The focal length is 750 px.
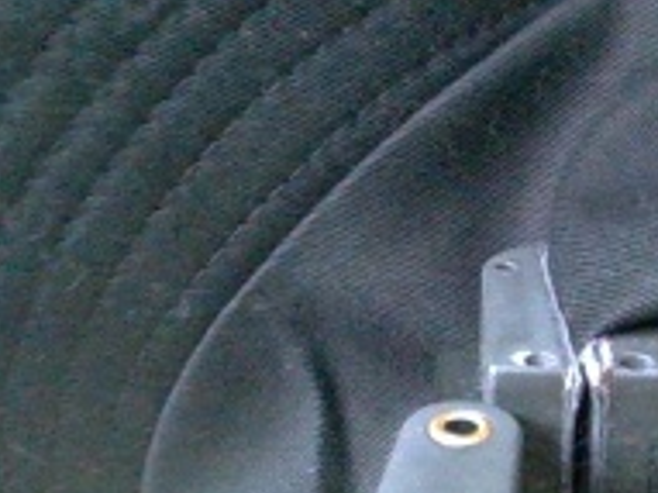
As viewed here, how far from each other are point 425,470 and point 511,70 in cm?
5.9

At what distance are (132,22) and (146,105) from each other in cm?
1.2

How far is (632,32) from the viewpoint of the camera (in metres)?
0.095

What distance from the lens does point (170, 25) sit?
10.3cm

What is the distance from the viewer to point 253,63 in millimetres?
106

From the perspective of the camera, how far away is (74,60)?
109 millimetres

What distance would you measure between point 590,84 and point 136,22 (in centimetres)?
6.1

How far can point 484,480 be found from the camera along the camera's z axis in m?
0.063

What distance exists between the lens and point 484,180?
0.353ft

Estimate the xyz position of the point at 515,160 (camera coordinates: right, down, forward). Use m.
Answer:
(0.027, -0.012, 0.105)

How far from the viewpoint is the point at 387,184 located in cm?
11.0

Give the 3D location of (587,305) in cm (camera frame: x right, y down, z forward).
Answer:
(3.0, 0.7, 8.2)

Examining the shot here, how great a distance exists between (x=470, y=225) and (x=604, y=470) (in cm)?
4.4

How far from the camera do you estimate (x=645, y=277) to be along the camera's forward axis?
3.10 inches

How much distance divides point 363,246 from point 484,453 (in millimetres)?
53

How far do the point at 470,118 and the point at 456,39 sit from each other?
1.1 centimetres

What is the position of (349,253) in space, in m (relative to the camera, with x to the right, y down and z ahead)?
(0.004, 0.001, 0.115)

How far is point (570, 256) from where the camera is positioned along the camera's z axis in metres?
0.088
